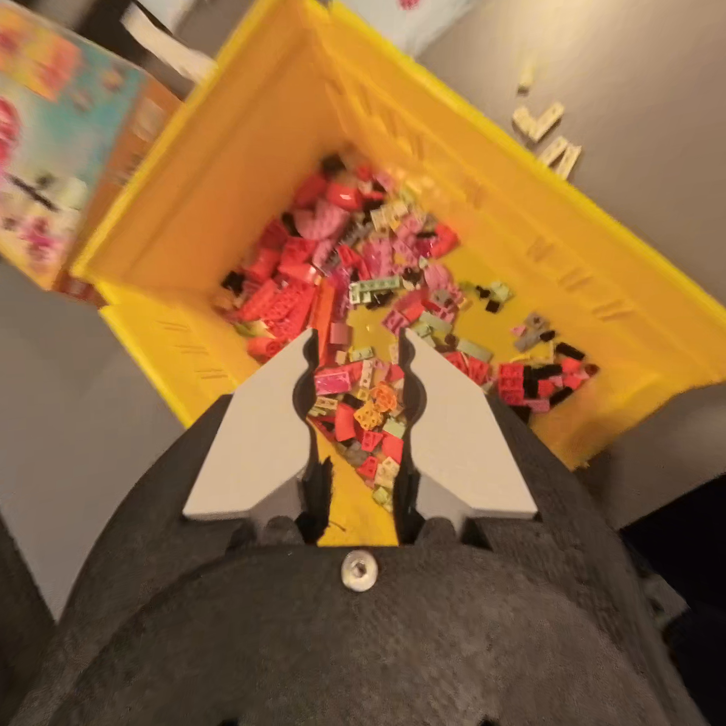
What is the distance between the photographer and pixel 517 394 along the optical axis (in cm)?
21.5

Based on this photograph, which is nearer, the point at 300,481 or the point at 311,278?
the point at 300,481

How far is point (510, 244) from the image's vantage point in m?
0.179

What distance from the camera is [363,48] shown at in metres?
0.152

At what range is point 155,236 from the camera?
0.208 m

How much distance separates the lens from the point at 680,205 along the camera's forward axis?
196mm

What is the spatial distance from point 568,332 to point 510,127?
6.09 inches

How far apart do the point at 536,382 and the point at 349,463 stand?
0.153 meters

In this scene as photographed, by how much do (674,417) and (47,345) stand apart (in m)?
0.582

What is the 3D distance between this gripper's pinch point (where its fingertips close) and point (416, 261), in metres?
0.113

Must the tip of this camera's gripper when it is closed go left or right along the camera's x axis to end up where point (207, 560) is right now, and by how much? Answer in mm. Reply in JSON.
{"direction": "left", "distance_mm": 28}

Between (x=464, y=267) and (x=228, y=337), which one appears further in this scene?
(x=228, y=337)

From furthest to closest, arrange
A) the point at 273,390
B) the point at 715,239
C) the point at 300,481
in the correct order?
the point at 715,239 > the point at 273,390 > the point at 300,481

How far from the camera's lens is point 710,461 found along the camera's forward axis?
0.635 ft

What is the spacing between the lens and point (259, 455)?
0.243 feet

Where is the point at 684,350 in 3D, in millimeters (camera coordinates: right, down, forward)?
(142, -6, 135)

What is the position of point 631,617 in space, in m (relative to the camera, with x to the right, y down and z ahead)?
(0.043, 0.040, 0.048)

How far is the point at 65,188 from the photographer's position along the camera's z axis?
0.246 metres

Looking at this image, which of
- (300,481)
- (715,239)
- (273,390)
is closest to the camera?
(300,481)

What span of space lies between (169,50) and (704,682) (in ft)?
2.439

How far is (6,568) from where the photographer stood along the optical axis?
4.542ft

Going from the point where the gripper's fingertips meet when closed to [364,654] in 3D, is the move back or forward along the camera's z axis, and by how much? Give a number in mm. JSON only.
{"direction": "back", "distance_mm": 111}

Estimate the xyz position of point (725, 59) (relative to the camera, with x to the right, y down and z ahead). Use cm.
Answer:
(22.5, -18.9, 18.9)

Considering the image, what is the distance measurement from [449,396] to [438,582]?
0.053 metres

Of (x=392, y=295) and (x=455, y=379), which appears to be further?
(x=392, y=295)

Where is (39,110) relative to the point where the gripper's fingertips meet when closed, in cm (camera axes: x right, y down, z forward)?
(-27.1, -19.6, 10.3)

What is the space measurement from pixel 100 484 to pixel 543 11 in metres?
0.568
